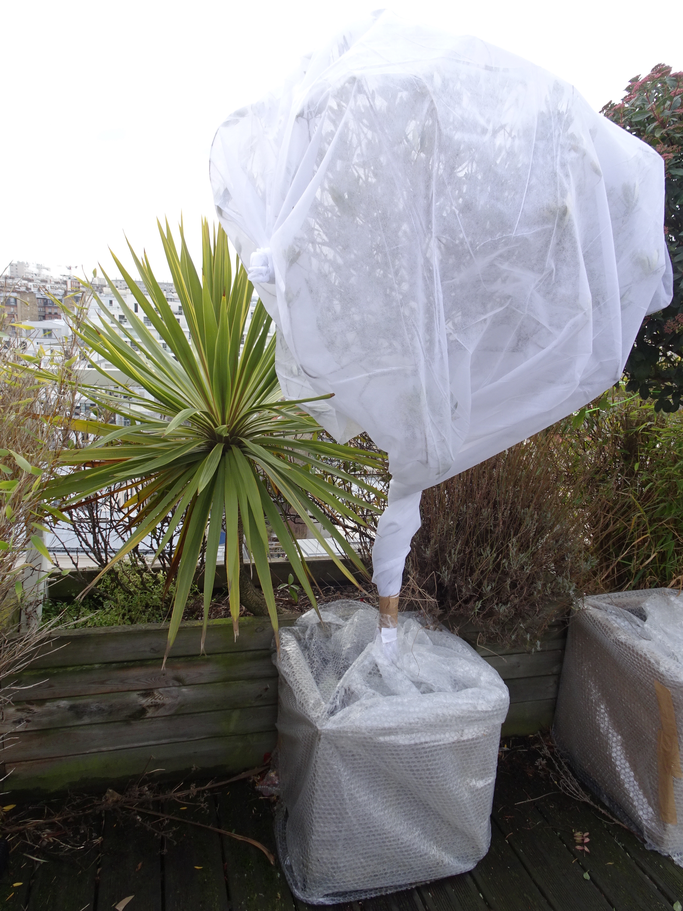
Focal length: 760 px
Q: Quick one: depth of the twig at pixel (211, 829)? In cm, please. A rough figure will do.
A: 164 centimetres.
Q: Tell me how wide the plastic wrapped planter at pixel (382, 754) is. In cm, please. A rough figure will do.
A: 43 centimetres.
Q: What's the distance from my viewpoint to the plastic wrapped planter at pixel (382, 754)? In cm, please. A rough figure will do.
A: 145 centimetres.
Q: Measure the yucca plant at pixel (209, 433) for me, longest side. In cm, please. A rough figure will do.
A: 92 centimetres.
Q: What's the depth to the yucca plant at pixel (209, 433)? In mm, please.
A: 1731 millimetres.
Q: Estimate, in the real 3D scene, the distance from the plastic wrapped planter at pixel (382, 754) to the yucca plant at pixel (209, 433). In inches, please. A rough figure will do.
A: 31 inches.
